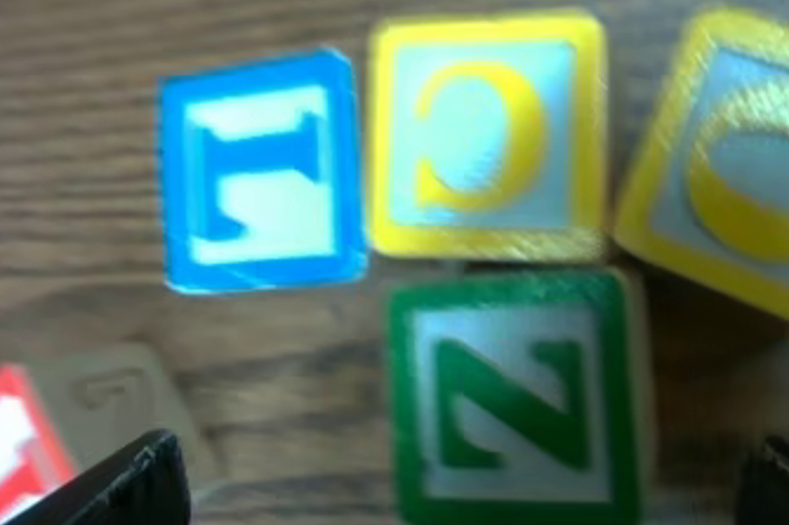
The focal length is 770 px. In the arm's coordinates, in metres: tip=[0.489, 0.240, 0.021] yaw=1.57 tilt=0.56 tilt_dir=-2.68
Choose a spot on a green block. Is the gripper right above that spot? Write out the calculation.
Green block: at (519, 351)
Spot straight below the gripper: (456, 474)
Gap right in the picture ≈ 0.008 m
Gap up in the picture ≈ 0.016 m
Picture right, in the arm's axes = (cos(yaw), sin(yaw)) = (cos(1.57), sin(1.57)) = (0.001, 1.000)
Picture up, in the arm's axes = (-sin(yaw), cos(yaw)) = (-1.000, 0.001)
Move = gap right × picture right + gap up × picture up = 0.008 × (0.001, 1.000) + 0.016 × (-1.000, 0.001) = (-0.016, 0.008) m
Target = tip + move = (0.489, 0.240) + (-0.016, 0.008) = (0.473, 0.248) m
Length of the move = √((-0.016)² + 0.008²) = 0.018 m
Lined up (within 0.02 m)? 0.018 < 0.02, so yes
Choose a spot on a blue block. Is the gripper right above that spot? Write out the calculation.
Blue block: at (262, 208)
Spot straight below the gripper: (456, 474)
Gap right in the picture ≈ -0.027 m
Gap up in the picture ≈ 0.034 m
Picture right, in the arm's axes = (cos(yaw), sin(yaw)) = (cos(1.57), sin(1.57)) = (0.001, 1.000)
Picture up, in the arm's axes = (-sin(yaw), cos(yaw)) = (-1.000, 0.001)
Move = gap right × picture right + gap up × picture up = -0.027 × (0.001, 1.000) + 0.034 × (-1.000, 0.001) = (-0.034, -0.027) m
Target = tip + move = (0.489, 0.240) + (-0.034, -0.027) = (0.455, 0.213) m
Length of the move = √((-0.034)² + (-0.027)²) = 0.043 m
Lined up (within 0.02 m)? 0.043 ≥ 0.02, so no
